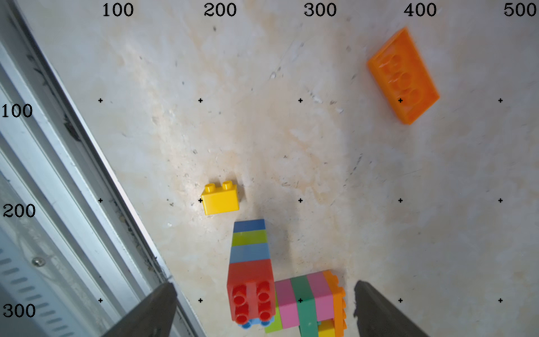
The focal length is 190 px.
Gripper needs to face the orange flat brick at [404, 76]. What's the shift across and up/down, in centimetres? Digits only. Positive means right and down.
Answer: +11.1, -8.9
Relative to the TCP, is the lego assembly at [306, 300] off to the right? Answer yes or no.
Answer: Yes.
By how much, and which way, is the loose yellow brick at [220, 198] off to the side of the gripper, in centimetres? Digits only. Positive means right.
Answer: -4.2
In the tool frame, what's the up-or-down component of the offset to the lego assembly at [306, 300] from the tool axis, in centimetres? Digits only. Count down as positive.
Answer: +10.2
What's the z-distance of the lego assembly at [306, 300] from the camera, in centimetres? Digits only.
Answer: 19.3
